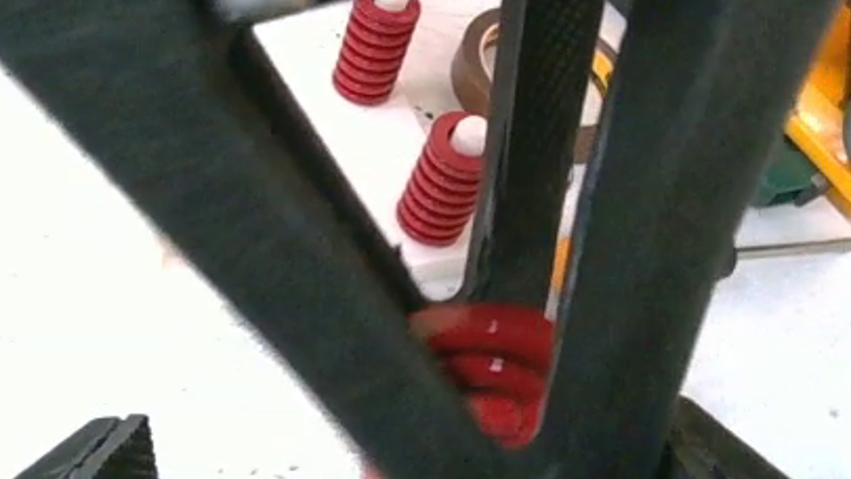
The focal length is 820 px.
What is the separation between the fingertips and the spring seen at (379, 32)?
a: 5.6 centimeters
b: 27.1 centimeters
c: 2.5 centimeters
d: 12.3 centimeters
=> b
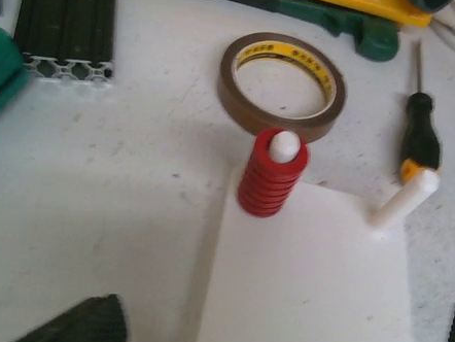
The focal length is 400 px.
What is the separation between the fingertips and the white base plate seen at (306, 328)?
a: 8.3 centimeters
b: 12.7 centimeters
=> b
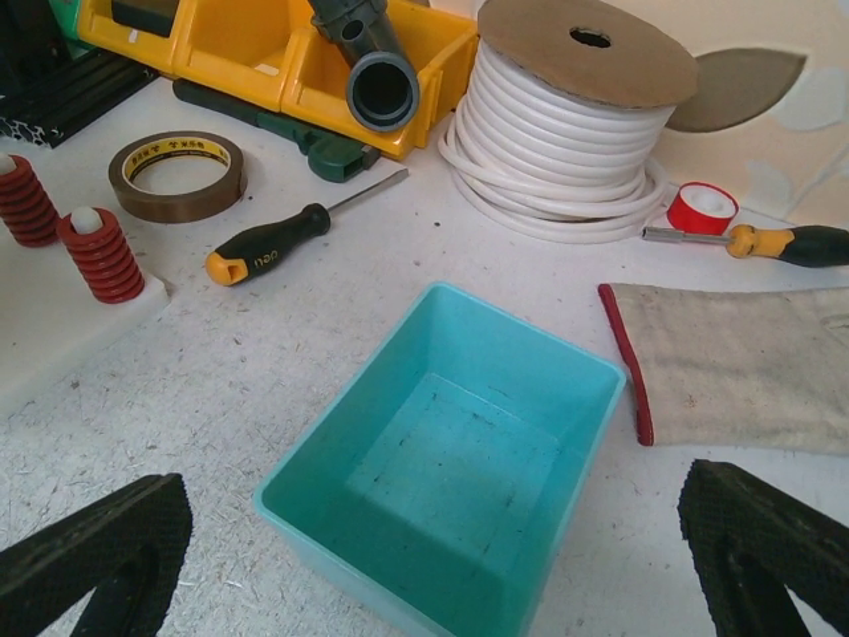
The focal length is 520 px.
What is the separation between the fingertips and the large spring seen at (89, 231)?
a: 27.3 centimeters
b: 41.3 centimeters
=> a
